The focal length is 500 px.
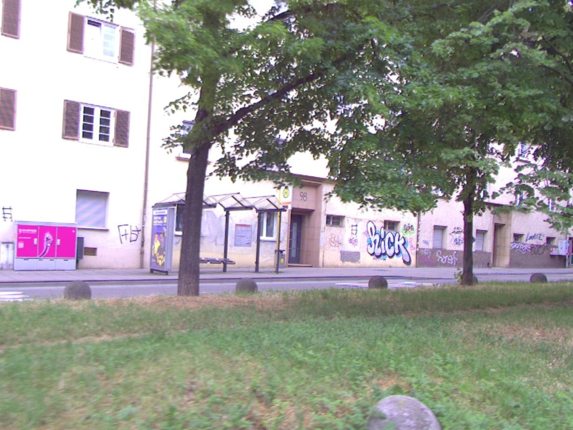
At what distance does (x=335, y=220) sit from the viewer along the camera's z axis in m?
25.8

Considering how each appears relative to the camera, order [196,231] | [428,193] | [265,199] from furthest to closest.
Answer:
1. [265,199]
2. [196,231]
3. [428,193]

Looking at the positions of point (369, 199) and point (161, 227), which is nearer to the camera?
point (369, 199)

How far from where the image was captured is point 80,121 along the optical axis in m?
17.3

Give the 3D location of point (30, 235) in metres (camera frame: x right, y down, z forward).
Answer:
(-8.47, 0.62, 15.64)

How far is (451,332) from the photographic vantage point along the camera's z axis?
20.3ft

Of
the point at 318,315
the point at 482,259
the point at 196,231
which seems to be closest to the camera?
the point at 318,315

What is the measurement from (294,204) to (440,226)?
10878mm

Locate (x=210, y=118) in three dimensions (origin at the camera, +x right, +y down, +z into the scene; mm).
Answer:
(-1319, -1575, 8542)

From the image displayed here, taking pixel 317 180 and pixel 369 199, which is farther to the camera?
pixel 317 180

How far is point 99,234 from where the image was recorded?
1762 cm

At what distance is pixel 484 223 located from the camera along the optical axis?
32829 millimetres

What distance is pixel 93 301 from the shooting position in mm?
6136

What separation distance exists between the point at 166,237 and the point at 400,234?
15.6 m

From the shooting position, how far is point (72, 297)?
22.4 feet

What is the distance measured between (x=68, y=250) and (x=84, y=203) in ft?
6.52

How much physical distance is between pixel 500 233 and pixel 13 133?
29.5 metres

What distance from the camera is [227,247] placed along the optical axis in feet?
69.4

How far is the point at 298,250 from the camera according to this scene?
80.2 ft

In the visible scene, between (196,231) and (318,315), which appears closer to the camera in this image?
(318,315)

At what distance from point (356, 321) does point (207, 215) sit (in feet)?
48.7

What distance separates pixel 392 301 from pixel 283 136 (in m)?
3.49

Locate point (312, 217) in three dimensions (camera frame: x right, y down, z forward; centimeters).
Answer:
(120, 15, 2436)
